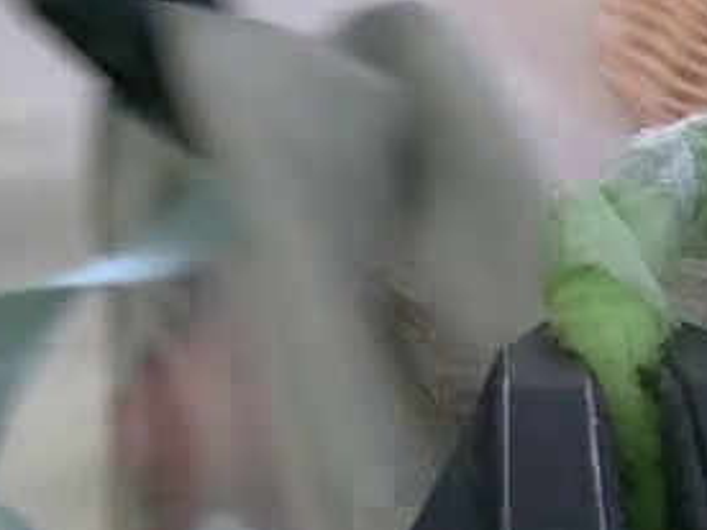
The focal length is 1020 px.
[request] Compared with the surface at [523, 474], is the surface at [434, 47] closer to the camera?
A. No
B. Yes
[reply] A.
[request] Which is nearest the camera out of the surface at [559, 521] and the surface at [685, 213]?
A. the surface at [685, 213]
B. the surface at [559, 521]
[reply] B.
[request] What distance is there between the surface at [633, 106] and the surface at [685, 213]?
A. 26.9 in
B. 13.7 in
C. 7.0 in
[reply] B.
